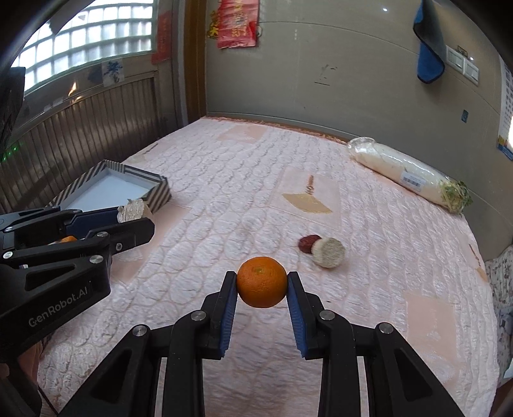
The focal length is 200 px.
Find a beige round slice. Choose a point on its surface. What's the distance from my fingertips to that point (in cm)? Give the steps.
Where the fingertips would meet: pixel (258, 282), depth ≈ 12.9 cm
Beige round slice: pixel (328, 252), depth ≈ 19.1 cm
Forward = object depth - fingertip depth = 19.1 - 12.9 = 6.2 cm
Right of the fingertips ≈ 7.2 cm
Down from the fingertips ≈ -1.1 cm
Straight-line distance = sqrt(forward^2 + right^2 + down^2) = sqrt(6.2^2 + 7.2^2 + (-1.1)^2) = 9.6 cm
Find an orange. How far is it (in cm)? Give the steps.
Position in the image: (260, 277)
Edges: (236, 282), (287, 282)
Apparent size = 287 - 236 = 51 px
Physical size ≈ 2.9 cm
Depth = focal length * physical size / apparent size = 200 * 2.9 / 51 = 11.4 cm
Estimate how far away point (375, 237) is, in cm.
23.5
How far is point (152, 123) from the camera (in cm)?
54.9
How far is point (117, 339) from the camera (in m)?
0.129
